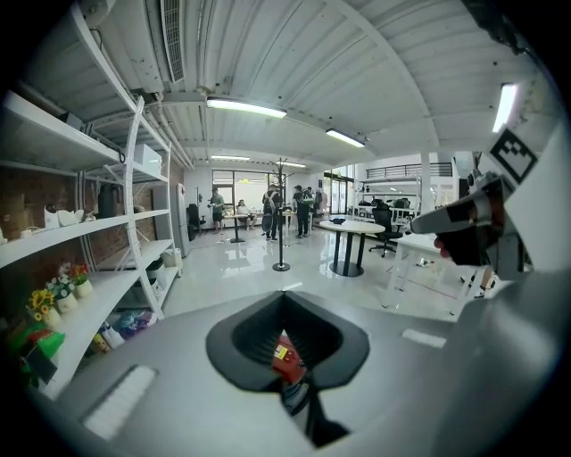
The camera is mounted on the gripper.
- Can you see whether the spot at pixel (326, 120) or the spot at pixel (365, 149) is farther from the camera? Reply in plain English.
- The spot at pixel (365, 149) is further away.
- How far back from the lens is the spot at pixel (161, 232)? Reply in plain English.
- Maybe 2.12 meters.
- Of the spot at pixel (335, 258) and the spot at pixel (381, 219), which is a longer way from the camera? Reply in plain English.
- It would be the spot at pixel (381, 219).
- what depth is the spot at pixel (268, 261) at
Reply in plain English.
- Estimated at 2.41 meters.
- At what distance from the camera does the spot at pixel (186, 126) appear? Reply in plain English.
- Around 2.20 meters.
